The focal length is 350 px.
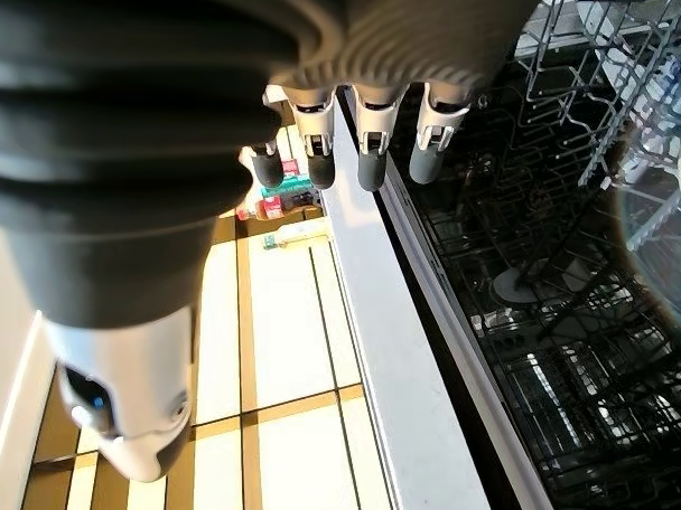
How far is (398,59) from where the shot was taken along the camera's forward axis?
0.239 feet

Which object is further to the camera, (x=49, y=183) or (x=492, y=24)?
(x=492, y=24)

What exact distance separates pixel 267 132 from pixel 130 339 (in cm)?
4.5

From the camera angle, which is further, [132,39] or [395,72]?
[395,72]

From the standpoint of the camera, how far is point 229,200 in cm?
6.3

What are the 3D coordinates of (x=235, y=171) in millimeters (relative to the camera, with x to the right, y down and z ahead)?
(-19, -15, 63)

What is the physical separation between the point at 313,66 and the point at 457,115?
2.57 inches

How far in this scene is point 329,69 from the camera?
73mm

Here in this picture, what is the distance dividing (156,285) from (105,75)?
0.103 ft

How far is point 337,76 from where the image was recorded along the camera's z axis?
0.251 feet

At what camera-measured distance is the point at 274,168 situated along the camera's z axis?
16.2 centimetres

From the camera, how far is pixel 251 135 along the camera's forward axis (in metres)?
0.063

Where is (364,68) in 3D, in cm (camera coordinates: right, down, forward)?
(0.5, -3.8, 7.4)

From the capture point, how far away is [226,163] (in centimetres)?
6.1

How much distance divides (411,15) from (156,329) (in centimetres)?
7.1

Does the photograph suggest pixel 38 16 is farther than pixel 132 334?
No

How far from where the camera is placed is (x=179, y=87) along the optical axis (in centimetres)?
5.0

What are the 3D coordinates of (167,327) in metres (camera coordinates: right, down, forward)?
(-0.033, 0.014, 0.065)

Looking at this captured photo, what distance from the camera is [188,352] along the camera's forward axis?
0.074m
